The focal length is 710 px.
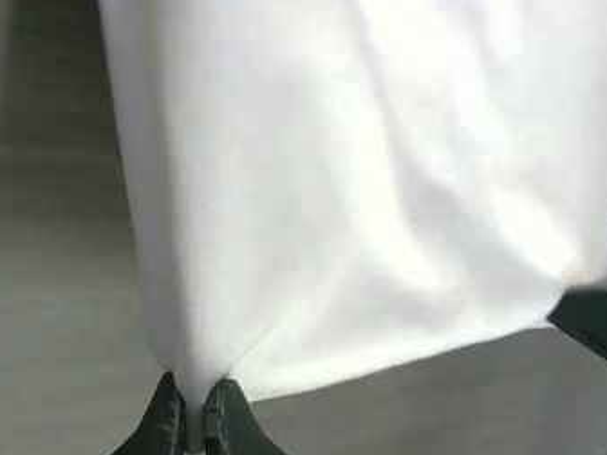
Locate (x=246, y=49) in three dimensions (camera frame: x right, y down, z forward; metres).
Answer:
(-0.014, -0.041, 0.171)

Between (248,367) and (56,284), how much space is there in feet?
0.203

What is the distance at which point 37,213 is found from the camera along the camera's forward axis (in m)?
0.179

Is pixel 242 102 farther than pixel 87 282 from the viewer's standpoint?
No

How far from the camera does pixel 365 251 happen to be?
216 mm

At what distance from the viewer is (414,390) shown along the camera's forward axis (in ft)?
1.180

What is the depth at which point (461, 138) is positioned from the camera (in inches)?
9.90

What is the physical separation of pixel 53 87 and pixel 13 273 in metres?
0.049

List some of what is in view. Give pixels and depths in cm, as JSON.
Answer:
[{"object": "white shirt", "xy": [360, 138], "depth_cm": 21.2}]

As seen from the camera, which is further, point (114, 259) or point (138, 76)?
point (114, 259)

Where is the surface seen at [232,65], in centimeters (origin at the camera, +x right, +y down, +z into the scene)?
(-1.7, -3.7, 16.6)

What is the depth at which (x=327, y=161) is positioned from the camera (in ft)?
0.659

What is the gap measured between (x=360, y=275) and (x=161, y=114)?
0.088 meters

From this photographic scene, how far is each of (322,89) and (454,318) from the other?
98 mm

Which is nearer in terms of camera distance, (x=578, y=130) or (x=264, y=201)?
(x=264, y=201)

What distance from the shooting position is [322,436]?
0.316m

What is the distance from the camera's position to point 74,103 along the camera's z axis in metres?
0.176

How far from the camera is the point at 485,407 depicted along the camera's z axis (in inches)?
16.94
